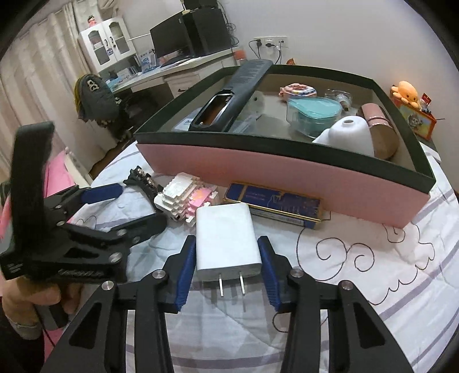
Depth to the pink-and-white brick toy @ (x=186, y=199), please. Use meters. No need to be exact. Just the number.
0.14
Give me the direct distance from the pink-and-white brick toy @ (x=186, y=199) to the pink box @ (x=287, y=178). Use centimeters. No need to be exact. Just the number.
8
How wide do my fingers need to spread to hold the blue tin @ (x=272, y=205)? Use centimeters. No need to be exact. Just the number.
2
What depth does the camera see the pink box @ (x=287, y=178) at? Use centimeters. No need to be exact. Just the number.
12
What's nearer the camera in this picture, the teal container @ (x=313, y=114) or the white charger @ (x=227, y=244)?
white charger
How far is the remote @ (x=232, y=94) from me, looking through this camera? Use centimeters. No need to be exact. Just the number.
16
